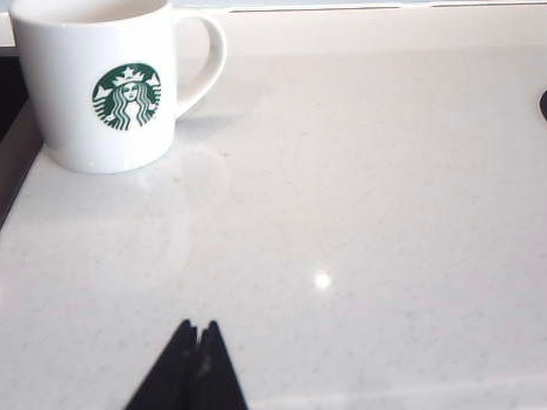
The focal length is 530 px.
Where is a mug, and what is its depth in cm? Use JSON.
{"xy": [96, 41], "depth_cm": 26.2}
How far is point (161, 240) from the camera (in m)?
0.26
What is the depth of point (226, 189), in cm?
29.4
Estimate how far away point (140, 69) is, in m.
0.28
